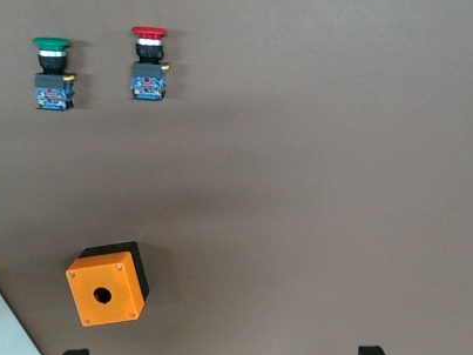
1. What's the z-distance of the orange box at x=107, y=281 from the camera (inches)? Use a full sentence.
From the viewpoint of this photo, the orange box at x=107, y=281 is 21.2 inches away.
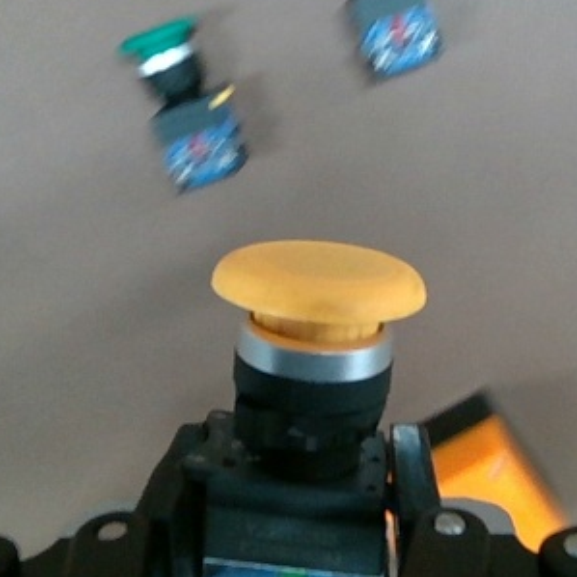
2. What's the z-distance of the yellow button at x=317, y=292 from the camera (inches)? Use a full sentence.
From the viewpoint of this photo, the yellow button at x=317, y=292 is 5.3 inches away.
